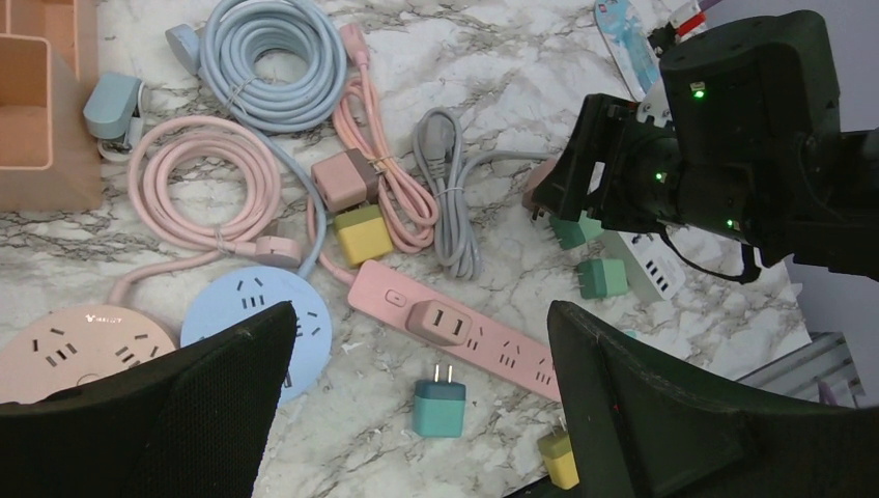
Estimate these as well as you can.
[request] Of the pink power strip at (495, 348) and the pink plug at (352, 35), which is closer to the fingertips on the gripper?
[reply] the pink power strip
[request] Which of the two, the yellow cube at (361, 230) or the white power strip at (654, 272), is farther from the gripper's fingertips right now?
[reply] the white power strip
